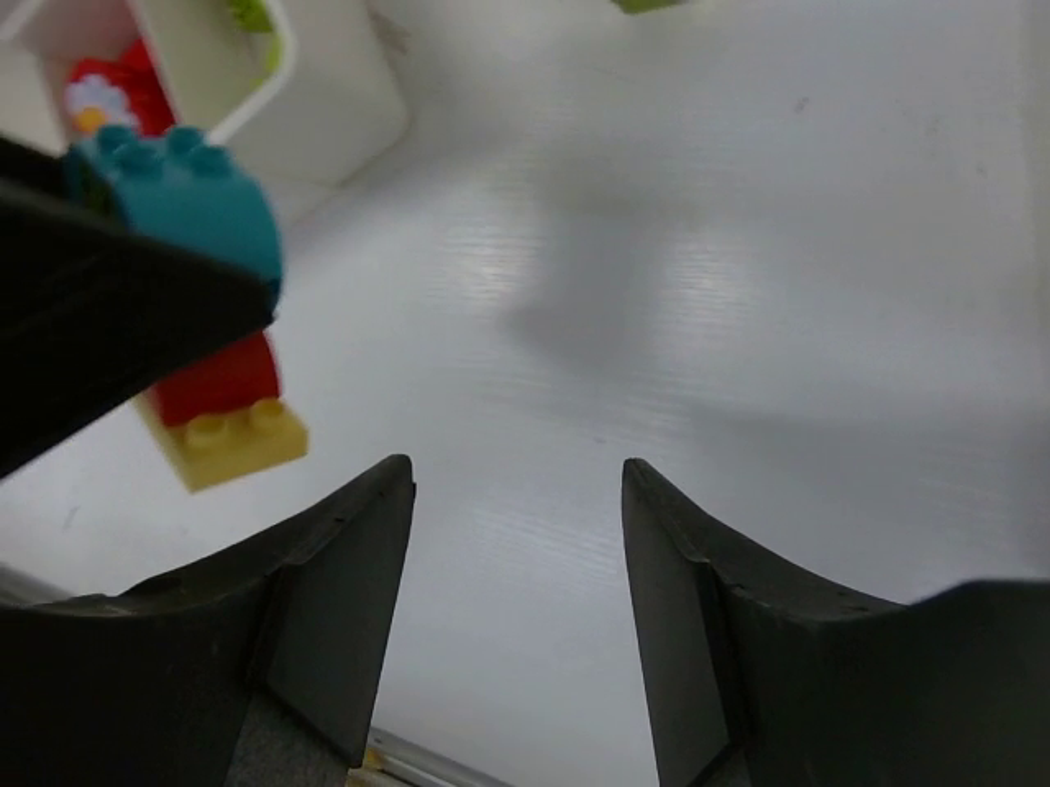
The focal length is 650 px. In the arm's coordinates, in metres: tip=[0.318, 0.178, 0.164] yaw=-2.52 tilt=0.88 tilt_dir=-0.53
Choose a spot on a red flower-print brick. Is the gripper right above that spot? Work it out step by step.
Red flower-print brick: at (99, 90)
Where the gripper would land: (677, 406)
Offset right in the image ≈ -0.278 m
Offset up in the image ≈ 0.153 m
Image right, in the arm's axes = (cos(yaw), sin(yaw)) = (cos(-2.52), sin(-2.52)) = (-0.813, -0.582)
Image up, in the arm's axes = (-sin(yaw), cos(yaw)) = (0.582, -0.813)
Move = offset right * image right + offset up * image up = -0.278 * (-0.813, -0.582) + 0.153 * (0.582, -0.813) = (0.315, 0.037) m
Goal = tip + move = (0.318, 0.178) + (0.315, 0.037) = (0.633, 0.215) m
Distance to move = sqrt(0.315^2 + 0.037^2) = 0.317 m
Lined up (within 0.02 m)? 0.317 >= 0.02, so no
